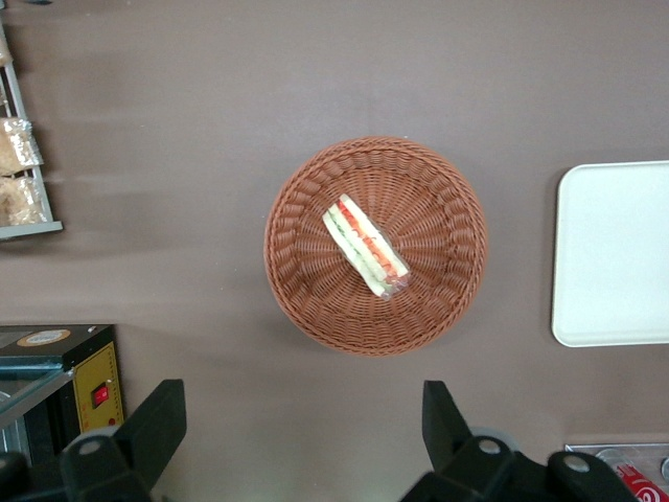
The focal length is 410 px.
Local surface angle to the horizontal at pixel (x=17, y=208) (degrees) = 10°
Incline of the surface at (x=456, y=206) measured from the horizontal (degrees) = 64°
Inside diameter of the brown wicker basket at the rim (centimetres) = 27.3 centimetres
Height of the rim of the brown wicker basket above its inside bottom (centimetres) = 4.5 centimetres
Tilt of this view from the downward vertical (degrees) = 9°
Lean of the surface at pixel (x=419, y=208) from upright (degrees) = 89°
